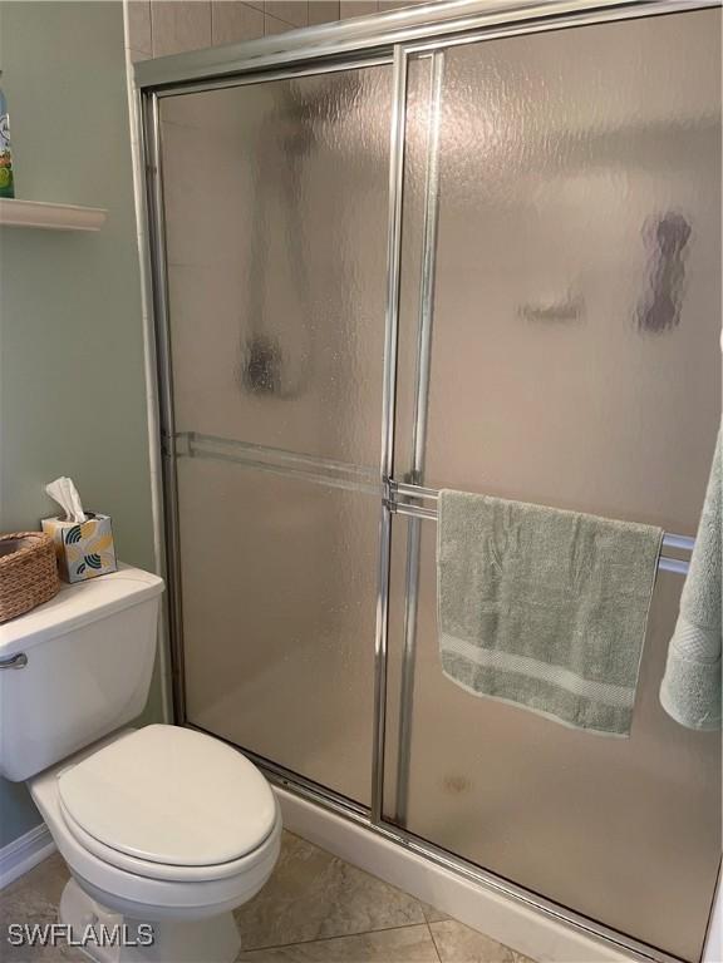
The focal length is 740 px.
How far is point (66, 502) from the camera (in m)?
1.701
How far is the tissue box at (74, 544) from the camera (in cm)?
167.4
